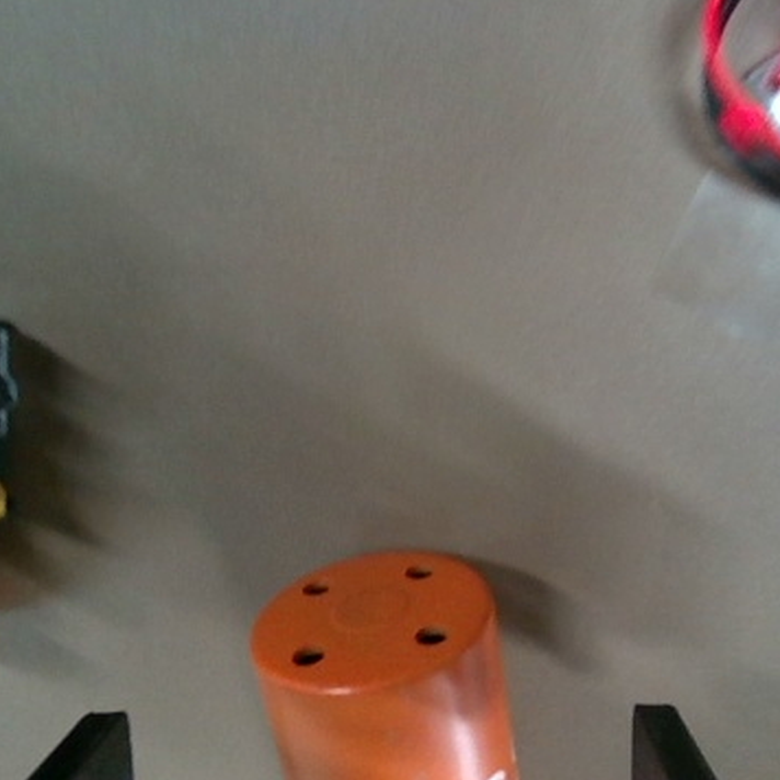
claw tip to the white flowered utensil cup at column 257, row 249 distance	Can't see any white flowered utensil cup
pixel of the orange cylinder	column 391, row 737
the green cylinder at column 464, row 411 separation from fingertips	Not in frame
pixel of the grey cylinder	No grey cylinder visible
